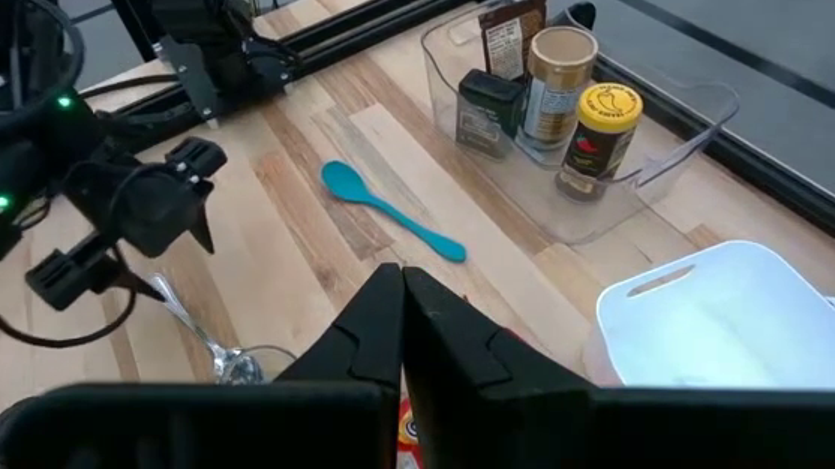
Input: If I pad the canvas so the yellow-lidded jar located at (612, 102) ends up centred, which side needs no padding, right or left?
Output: Left
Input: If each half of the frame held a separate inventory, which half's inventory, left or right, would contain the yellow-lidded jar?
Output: Right
